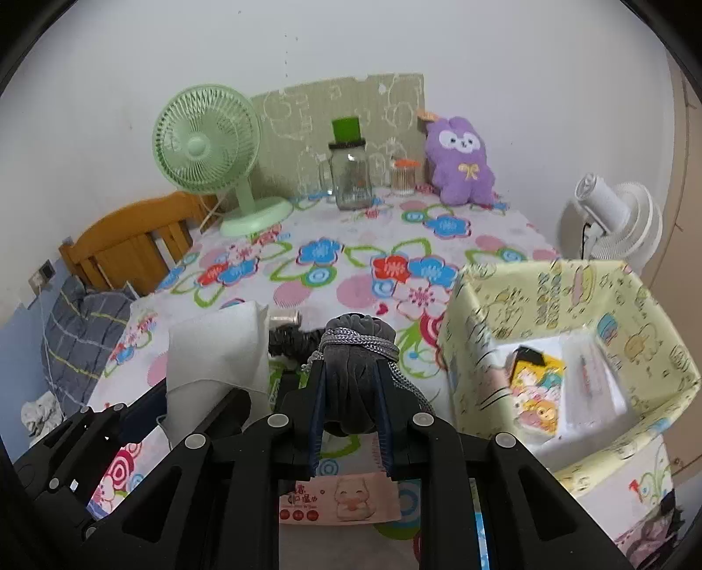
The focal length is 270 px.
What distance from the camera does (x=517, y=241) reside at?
0.369 meters

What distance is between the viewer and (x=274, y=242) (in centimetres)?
46.5

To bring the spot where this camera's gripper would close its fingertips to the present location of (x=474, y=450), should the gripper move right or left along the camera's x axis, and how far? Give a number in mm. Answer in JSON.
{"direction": "right", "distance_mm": 37}

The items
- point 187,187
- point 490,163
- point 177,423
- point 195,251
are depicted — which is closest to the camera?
point 177,423

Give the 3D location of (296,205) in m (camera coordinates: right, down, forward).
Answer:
(-0.120, -0.218, 0.589)

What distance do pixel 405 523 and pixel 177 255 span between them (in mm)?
883

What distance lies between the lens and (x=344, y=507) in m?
0.145

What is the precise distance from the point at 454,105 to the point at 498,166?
19.2cm

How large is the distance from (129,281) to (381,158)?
3.239ft

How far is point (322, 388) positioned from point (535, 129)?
769 millimetres

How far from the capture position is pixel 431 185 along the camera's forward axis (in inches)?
23.24

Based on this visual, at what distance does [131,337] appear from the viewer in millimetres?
324

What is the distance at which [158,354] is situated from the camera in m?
0.290

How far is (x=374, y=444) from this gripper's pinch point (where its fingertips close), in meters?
0.098

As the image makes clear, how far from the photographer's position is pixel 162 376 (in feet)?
0.861

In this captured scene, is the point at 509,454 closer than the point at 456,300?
Yes

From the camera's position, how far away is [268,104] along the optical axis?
0.485 m

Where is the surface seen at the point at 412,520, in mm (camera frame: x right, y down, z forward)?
(44, 153, 138)

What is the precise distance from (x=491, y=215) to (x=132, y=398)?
0.639m

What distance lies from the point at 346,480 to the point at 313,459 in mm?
123

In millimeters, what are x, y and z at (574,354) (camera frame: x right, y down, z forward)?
(224, 53, 195)

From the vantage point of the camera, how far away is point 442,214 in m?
0.461

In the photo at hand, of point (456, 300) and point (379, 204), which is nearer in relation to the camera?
point (456, 300)

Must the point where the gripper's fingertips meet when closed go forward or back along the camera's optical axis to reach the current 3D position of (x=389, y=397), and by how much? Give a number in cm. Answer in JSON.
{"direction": "back", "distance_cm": 3.9}

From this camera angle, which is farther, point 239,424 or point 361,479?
point 361,479

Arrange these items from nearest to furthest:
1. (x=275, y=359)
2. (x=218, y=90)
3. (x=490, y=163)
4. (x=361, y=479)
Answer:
(x=361, y=479) → (x=275, y=359) → (x=218, y=90) → (x=490, y=163)

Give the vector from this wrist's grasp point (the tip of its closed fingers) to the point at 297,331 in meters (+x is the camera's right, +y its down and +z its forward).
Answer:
(-0.047, -0.009, 0.107)
